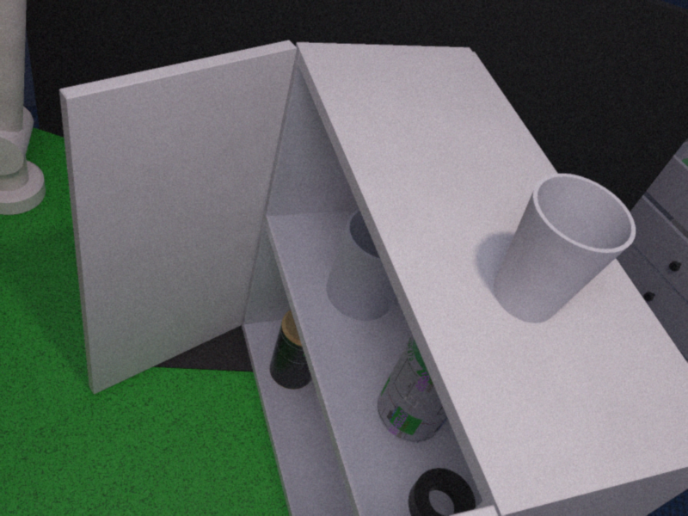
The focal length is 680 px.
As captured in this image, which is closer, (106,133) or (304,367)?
(106,133)

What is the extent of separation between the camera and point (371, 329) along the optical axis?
30.81 inches

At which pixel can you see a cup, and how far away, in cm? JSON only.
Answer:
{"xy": [555, 258], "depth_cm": 45.4}

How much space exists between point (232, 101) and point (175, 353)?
44.3cm

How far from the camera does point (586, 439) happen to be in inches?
18.06

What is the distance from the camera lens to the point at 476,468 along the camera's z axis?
1.416 ft

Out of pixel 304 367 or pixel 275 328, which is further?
pixel 275 328

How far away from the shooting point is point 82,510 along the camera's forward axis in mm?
831

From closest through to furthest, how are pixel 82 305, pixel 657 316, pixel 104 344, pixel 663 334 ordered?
pixel 663 334
pixel 82 305
pixel 104 344
pixel 657 316

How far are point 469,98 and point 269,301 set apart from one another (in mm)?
457

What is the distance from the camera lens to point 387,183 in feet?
1.909

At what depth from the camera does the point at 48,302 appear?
1.007 meters

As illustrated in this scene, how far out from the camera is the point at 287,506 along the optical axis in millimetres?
886

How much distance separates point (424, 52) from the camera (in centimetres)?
73.4

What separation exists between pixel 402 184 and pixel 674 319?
1545 mm

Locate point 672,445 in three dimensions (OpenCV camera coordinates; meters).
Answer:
(0.228, 0.131, 0.471)

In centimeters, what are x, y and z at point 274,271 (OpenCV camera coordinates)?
(-9.8, 1.9, 95.7)

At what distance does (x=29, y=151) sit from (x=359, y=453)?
2.808ft
